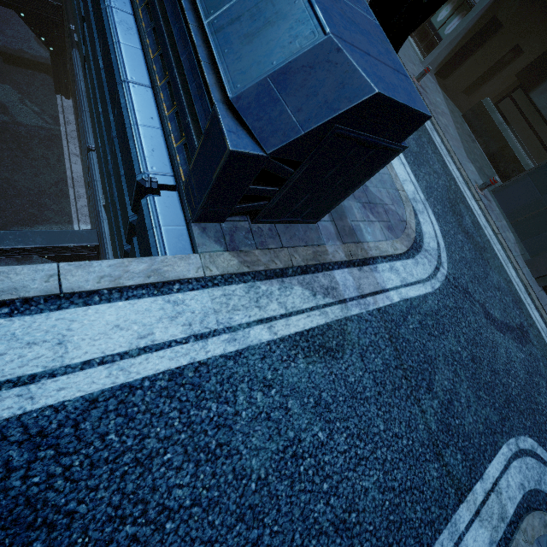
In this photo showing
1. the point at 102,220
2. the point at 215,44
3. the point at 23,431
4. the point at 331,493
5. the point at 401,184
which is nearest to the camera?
the point at 23,431

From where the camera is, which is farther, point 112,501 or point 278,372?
point 278,372

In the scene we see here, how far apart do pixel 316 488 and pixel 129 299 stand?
8.60 feet

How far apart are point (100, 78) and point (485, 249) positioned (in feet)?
32.4

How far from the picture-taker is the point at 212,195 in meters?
2.79

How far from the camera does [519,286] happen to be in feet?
26.0

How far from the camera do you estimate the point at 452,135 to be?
10.3 metres

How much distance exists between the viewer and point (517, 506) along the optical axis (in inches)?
167

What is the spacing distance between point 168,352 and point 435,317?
185 inches

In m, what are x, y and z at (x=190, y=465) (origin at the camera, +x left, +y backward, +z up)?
(0.70, -2.28, -1.60)

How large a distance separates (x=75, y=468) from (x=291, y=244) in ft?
10.2

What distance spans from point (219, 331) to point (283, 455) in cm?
137

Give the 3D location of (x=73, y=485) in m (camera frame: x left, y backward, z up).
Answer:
(1.39, -1.90, -1.47)

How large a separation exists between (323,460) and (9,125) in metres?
20.3

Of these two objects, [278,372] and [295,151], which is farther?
[278,372]

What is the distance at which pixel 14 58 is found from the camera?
50.7 feet

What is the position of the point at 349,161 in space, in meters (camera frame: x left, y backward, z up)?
(-0.82, -2.96, 1.21)

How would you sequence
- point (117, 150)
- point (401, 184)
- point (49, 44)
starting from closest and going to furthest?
point (117, 150)
point (401, 184)
point (49, 44)

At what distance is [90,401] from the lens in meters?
2.11

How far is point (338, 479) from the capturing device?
9.51ft

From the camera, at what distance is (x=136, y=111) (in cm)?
358

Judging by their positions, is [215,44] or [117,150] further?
[117,150]

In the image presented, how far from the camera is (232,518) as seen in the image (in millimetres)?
2295
